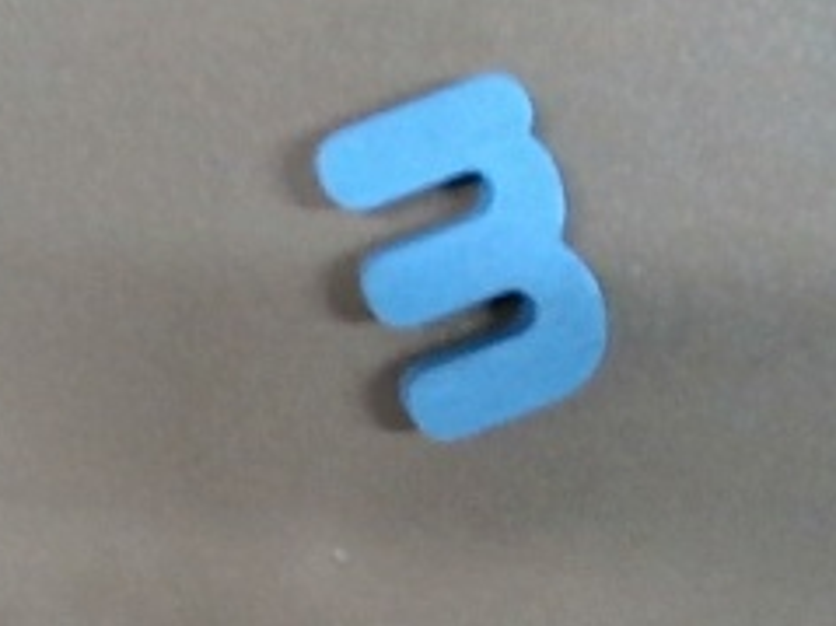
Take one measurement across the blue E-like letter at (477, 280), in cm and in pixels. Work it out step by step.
Physical size ~ 3.6 cm
Edges: (409, 98), (527, 413)
Size in pixels = sqrt((527 - 409)**2 + (413 - 98)**2) = 336 px
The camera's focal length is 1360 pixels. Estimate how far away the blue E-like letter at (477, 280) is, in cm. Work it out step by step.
Distance = focal length * physical size / size in pixels = 1360 * 3.6 / 336 = 14.6 cm
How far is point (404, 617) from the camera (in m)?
0.16
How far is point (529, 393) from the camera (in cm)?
14.8
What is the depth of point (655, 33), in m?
0.15
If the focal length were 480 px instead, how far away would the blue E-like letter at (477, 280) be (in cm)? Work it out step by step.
Distance = focal length * physical size / size in pixels = 480 * 3.6 / 336 = 5.1 cm
